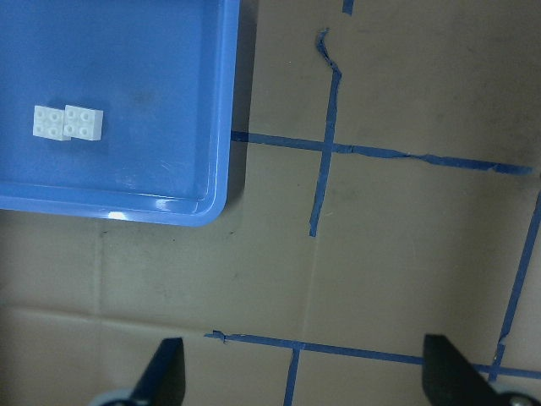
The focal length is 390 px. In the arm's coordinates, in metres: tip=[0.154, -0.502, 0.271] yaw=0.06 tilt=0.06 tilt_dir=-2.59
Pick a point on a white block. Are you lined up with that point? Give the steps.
White block: pixel (81, 122)
Going straight down, the gripper lands at: (296, 219)
Offset right in the image ≈ -0.223 m
Offset up in the image ≈ 0.112 m
Image right, in the arm's axes = (cos(yaw), sin(yaw)) = (cos(0.06), sin(0.06)) = (0.998, 0.060)
Image up, in the arm's axes = (-sin(yaw), cos(yaw)) = (-0.060, 0.998)
Move = offset right · image right + offset up · image up = -0.223 · (0.998, 0.060) + 0.112 · (-0.060, 0.998) = (-0.229, 0.098) m
New position = tip + move = (0.154, -0.502) + (-0.229, 0.098) = (-0.075, -0.404) m
Length of the move = √((-0.229)² + 0.098²) = 0.249 m
Lined up (within 0.02 m)? 0.249 ≥ 0.02, so no
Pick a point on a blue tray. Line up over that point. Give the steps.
Blue tray: pixel (150, 63)
Going straight down, the gripper lands at: (296, 219)
Offset right in the image ≈ -0.151 m
Offset up in the image ≈ 0.171 m
Image right, in the arm's axes = (cos(yaw), sin(yaw)) = (cos(0.06), sin(0.06)) = (0.998, 0.060)
Image up, in the arm's axes = (-sin(yaw), cos(yaw)) = (-0.060, 0.998)
Move = offset right · image right + offset up · image up = -0.151 · (0.998, 0.060) + 0.171 · (-0.060, 0.998) = (-0.161, 0.162) m
New position = tip + move = (0.154, -0.502) + (-0.161, 0.162) = (-0.007, -0.340) m
Length of the move = √((-0.161)² + 0.162²) = 0.228 m
Already lined up (within 0.02 m)? 0.228 ≥ 0.02, so no
